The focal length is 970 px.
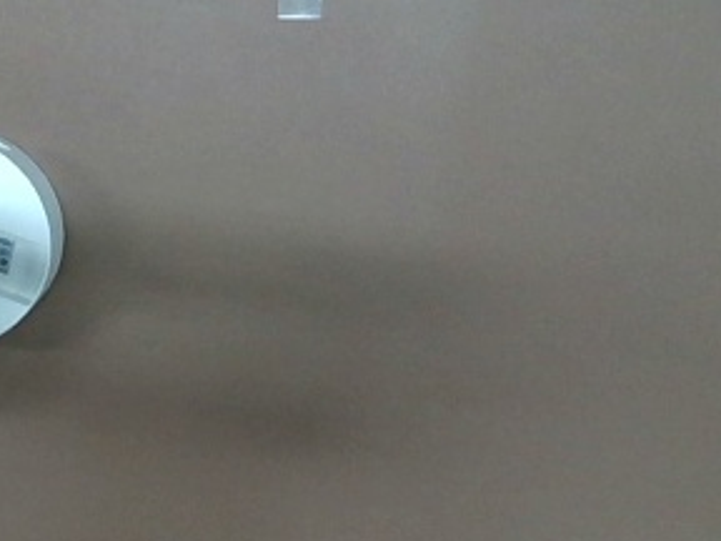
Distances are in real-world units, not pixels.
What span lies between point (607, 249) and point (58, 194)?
30.8 cm

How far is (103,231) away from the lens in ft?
1.74

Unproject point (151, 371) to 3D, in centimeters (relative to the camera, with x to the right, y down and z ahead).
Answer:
(-12.1, 5.9, 55.1)

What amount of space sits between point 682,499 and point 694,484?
0.45 inches

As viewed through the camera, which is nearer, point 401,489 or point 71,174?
point 71,174

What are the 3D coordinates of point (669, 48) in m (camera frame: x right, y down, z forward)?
(0.164, -0.119, 0.549)

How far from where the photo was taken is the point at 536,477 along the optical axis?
593 millimetres

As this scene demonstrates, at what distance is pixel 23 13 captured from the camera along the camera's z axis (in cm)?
50.0

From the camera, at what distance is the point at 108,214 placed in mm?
528

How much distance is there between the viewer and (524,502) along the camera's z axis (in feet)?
1.95

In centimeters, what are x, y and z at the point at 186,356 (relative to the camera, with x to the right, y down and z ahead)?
(-10.0, 5.0, 55.1)

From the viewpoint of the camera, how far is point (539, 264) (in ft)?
1.86

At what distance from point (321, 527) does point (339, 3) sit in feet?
0.99

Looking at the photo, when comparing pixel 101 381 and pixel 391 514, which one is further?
pixel 391 514

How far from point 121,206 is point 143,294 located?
0.169 feet

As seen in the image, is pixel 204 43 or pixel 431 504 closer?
pixel 204 43

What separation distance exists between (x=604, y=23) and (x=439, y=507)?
0.947ft

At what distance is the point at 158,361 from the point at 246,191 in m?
0.11

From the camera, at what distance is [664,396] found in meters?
0.59

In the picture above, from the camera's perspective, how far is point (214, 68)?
0.52 m

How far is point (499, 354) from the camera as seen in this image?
57.4cm
